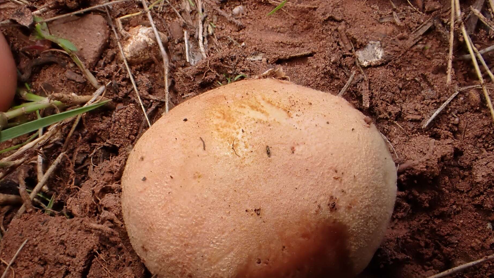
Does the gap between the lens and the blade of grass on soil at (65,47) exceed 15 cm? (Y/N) N
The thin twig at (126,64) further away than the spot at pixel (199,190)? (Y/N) Y
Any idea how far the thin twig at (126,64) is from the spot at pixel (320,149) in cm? 4.5 cm
